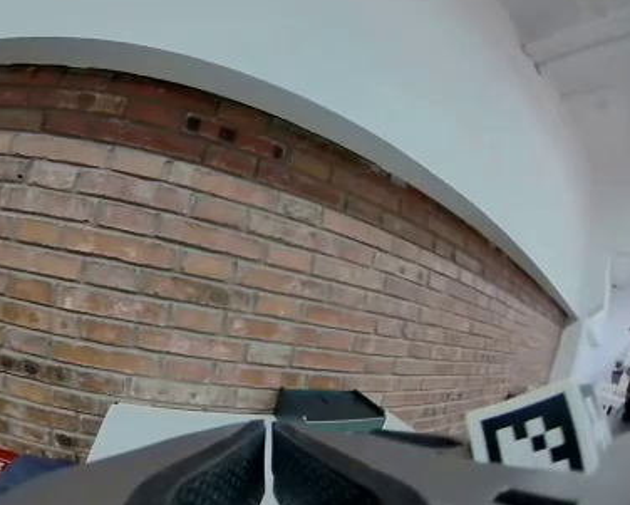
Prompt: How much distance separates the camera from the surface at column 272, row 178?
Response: 57.9 centimetres

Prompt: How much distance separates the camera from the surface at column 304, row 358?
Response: 60.6 centimetres

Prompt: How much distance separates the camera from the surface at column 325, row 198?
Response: 64.6 centimetres

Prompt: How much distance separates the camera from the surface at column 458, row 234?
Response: 91.8 centimetres

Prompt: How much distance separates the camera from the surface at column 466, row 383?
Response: 100.4 centimetres

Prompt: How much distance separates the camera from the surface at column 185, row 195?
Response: 48.6 centimetres

